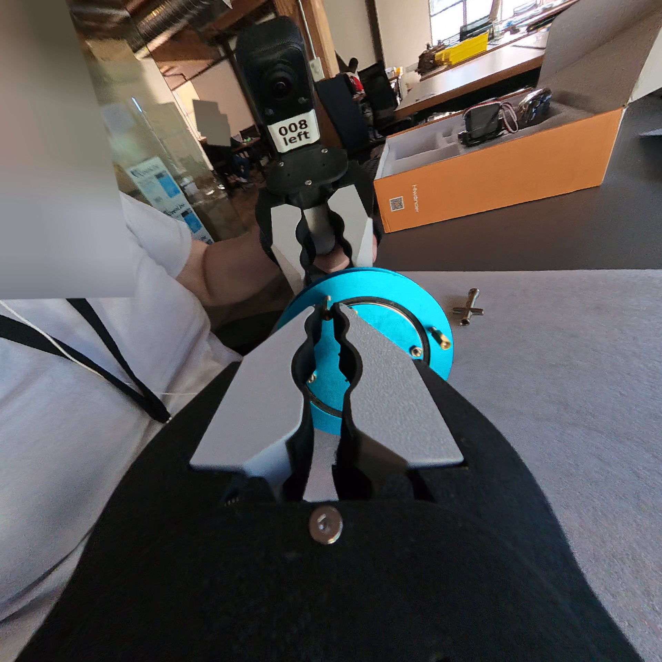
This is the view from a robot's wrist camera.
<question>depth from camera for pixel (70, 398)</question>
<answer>The camera sees pixel (70, 398) at a depth of 221 mm.</answer>
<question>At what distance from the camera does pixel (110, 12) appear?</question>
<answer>Pixel (110, 12) is at a depth of 2312 mm.</answer>
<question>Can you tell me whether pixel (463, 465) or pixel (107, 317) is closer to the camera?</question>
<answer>Of pixel (463, 465) and pixel (107, 317), the camera is closer to pixel (463, 465).</answer>
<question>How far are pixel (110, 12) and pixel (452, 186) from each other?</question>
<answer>distance from pixel (110, 12) to pixel (452, 186) is roughly 3698 mm</answer>
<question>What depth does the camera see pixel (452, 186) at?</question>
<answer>The estimated depth of pixel (452, 186) from the camera is 396 mm.</answer>
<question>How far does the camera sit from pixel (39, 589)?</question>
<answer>Pixel (39, 589) has a depth from the camera of 198 mm.</answer>
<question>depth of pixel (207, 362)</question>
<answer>Pixel (207, 362) lies at roughly 331 mm from the camera.</answer>
